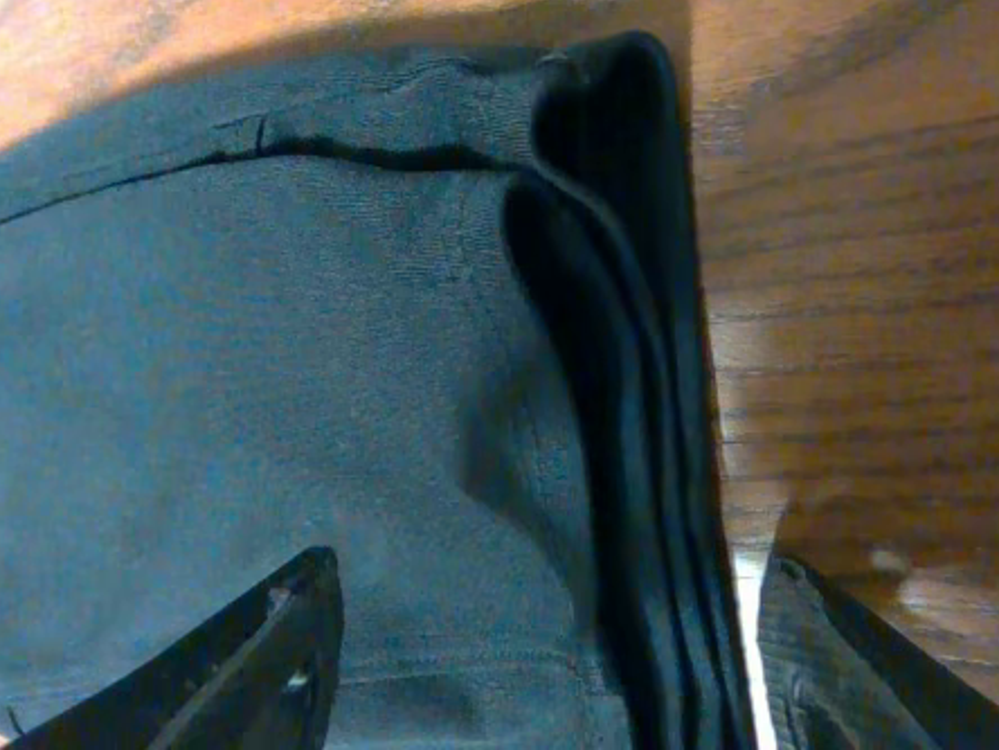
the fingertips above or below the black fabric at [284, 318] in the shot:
below
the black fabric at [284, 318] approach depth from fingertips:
4.2 centimeters
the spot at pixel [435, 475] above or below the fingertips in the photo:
above
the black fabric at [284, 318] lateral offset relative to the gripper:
4.7 centimeters to the left
